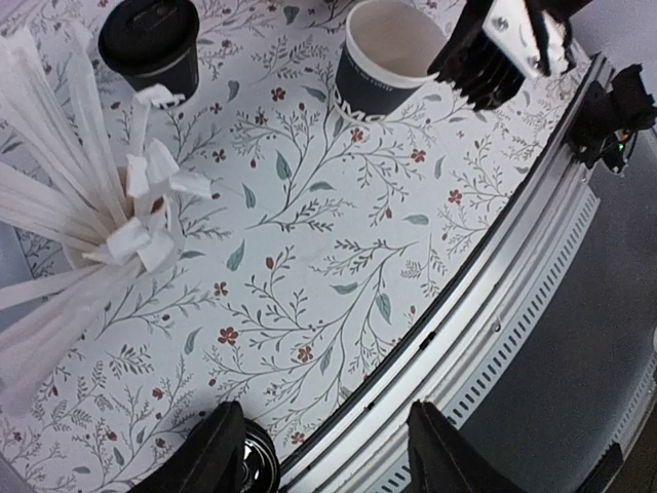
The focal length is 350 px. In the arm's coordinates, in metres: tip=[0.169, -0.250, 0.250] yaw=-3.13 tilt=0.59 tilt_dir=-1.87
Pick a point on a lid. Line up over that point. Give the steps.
Lid: pixel (147, 35)
Going straight down, the gripper lands at: (276, 323)
Gap right in the picture ≈ -0.116 m
Gap up in the picture ≈ 0.224 m
Picture right, in the arm's axes = (cos(yaw), sin(yaw)) = (cos(-3.13), sin(-3.13)) = (-1.000, -0.012)
Picture up, in the arm's axes = (-sin(yaw), cos(yaw)) = (0.012, -1.000)
Move = gap right × picture right + gap up × picture up = -0.116 × (-1.000, -0.012) + 0.224 × (0.012, -1.000) = (0.119, -0.223) m
New position = tip + move = (0.169, -0.250) + (0.119, -0.223) = (0.288, -0.473) m
Length of the move = √(0.119² + (-0.223)²) = 0.253 m
Lined up already (within 0.02 m)? 0.253 ≥ 0.02, so no
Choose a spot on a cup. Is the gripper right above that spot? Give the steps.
Cup: pixel (393, 43)
Going straight down, the gripper lands at: (276, 323)
Gap right in the picture ≈ 0.097 m
Gap up in the picture ≈ 0.261 m
Picture right, in the arm's axes = (cos(yaw), sin(yaw)) = (cos(-3.13), sin(-3.13)) = (-1.000, -0.012)
Picture up, in the arm's axes = (-sin(yaw), cos(yaw)) = (0.012, -1.000)
Move = gap right × picture right + gap up × picture up = 0.097 × (-1.000, -0.012) + 0.261 × (0.012, -1.000) = (-0.094, -0.262) m
New position = tip + move = (0.169, -0.250) + (-0.094, -0.262) = (0.075, -0.512) m
Length of the move = √((-0.094)² + (-0.262)²) = 0.278 m
Lined up (within 0.02 m)? 0.278 ≥ 0.02, so no
